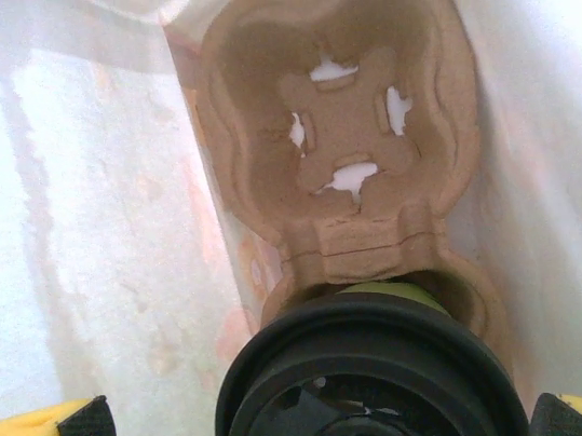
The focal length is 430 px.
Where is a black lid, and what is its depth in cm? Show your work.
Location: (364, 406)
Edge pixels: (218, 405), (520, 405)
Span in the image = 520 - 218 = 302 px
True span ≈ 8.2 cm
Distance = focal length · true span / span in the image = 430 · 8.2 / 302 = 11.7 cm
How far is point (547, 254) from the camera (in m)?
0.21
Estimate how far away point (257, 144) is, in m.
0.22
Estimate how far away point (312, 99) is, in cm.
21.1
